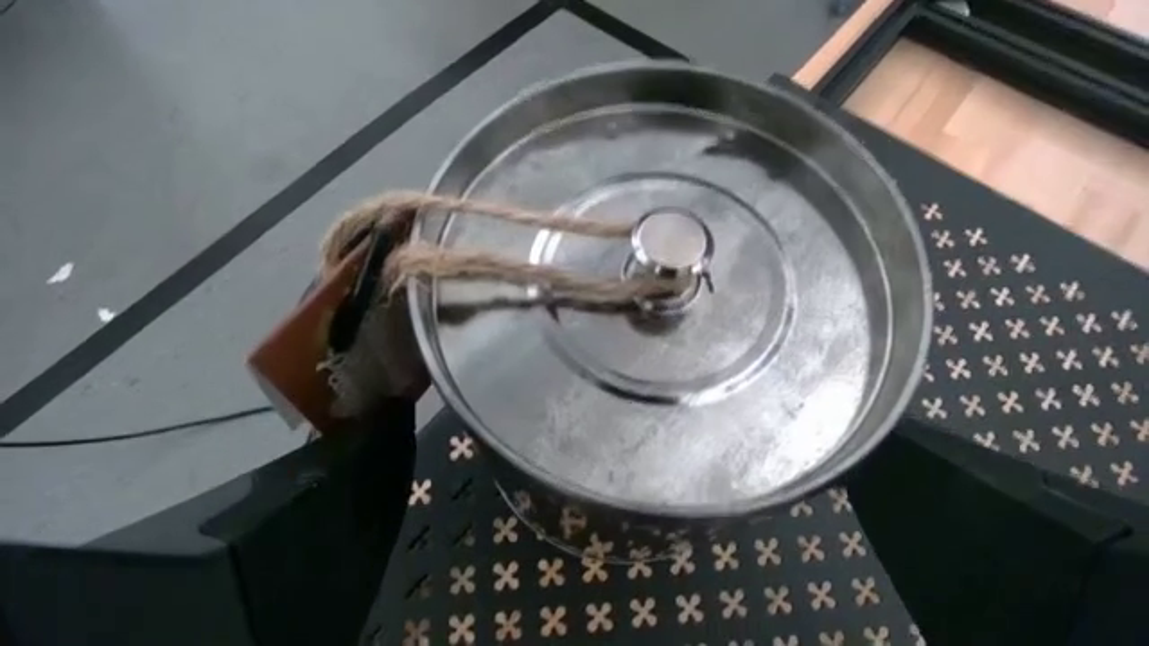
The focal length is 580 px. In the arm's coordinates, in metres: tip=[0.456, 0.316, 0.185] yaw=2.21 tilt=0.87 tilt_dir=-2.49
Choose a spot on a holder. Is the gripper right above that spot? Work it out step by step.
Holder: at (674, 295)
Where the gripper would land: (632, 429)
Offset right in the picture ≈ 0.005 m
Offset up in the picture ≈ 0.012 m
Picture right, in the arm's axes = (cos(yaw), sin(yaw)) = (cos(2.21), sin(2.21)) = (-0.597, 0.803)
Picture up, in the arm's axes = (-sin(yaw), cos(yaw)) = (-0.803, -0.597)
Move = offset right × picture right + offset up × picture up = 0.005 × (-0.597, 0.803) + 0.012 × (-0.803, -0.597) = (-0.013, -0.003) m
New position = tip + move = (0.456, 0.316) + (-0.013, -0.003) = (0.443, 0.313) m
Length of the move = √((-0.013)² + (-0.003)²) = 0.013 m
Lined up (within 0.02 m)? 0.013 < 0.02, so yes
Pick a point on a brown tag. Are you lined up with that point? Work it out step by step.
Brown tag: at (333, 350)
Where the gripper would land: (632, 429)
Offset right in the picture ≈ -0.048 m
Offset up in the picture ≈ 0.004 m
Picture right, in the arm's axes = (cos(yaw), sin(yaw)) = (cos(2.21), sin(2.21)) = (-0.597, 0.803)
Picture up, in the arm's axes = (-sin(yaw), cos(yaw)) = (-0.803, -0.597)
Move = offset right × picture right + offset up × picture up = -0.048 × (-0.597, 0.803) + 0.004 × (-0.803, -0.597) = (0.025, -0.041) m
New position = tip + move = (0.456, 0.316) + (0.025, -0.041) = (0.481, 0.275) m
Length of the move = √(0.025² + (-0.041)²) = 0.048 m
Lined up (within 0.02 m)? 0.048 ≥ 0.02, so no
